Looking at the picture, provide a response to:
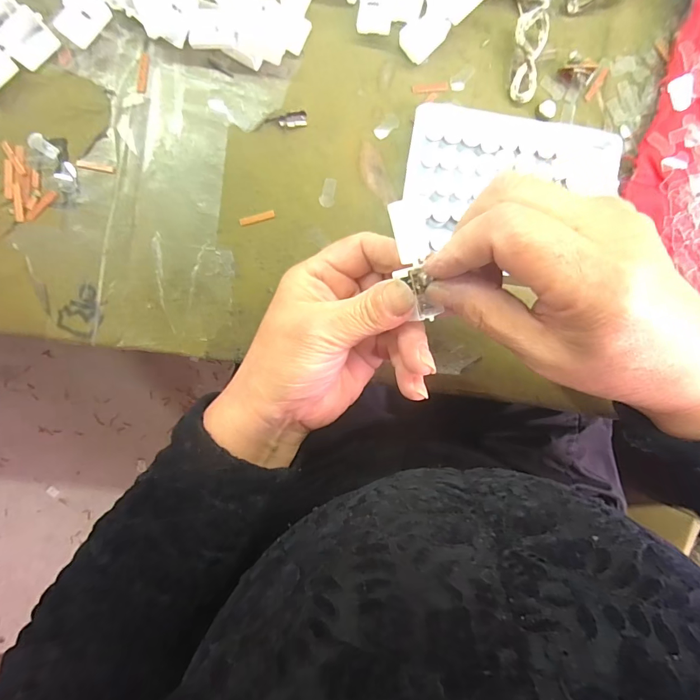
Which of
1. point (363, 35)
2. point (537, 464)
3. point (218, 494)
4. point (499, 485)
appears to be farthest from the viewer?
point (537, 464)

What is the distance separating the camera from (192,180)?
0.242 m

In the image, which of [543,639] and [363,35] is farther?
[363,35]

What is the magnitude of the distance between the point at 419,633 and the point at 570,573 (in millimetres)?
63

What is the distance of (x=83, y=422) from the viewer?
3.250 feet

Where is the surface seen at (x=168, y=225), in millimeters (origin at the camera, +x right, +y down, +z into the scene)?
(-111, -76, 242)

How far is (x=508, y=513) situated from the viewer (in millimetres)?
174

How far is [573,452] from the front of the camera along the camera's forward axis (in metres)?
0.354

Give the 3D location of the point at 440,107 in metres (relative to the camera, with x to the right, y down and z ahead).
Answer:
(0.055, -0.146, 0.239)

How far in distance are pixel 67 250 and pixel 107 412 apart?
2.916ft

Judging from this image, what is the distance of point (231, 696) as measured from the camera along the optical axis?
0.433 ft

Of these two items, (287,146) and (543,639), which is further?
(287,146)

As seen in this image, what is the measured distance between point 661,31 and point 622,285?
0.798 ft

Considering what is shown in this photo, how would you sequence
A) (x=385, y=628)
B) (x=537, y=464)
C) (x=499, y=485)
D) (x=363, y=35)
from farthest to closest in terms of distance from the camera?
(x=537, y=464), (x=363, y=35), (x=499, y=485), (x=385, y=628)

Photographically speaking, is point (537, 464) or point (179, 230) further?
point (537, 464)

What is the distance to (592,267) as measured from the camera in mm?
129

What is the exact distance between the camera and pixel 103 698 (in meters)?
0.189

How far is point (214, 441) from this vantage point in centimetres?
21.1

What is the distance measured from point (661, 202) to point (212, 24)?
0.290 m

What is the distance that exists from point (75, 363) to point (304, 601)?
105.2 cm

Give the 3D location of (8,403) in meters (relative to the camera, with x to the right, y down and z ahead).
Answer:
(-0.821, 0.130, 0.954)

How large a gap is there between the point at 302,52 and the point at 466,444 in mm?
336

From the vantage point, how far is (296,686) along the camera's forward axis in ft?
0.419
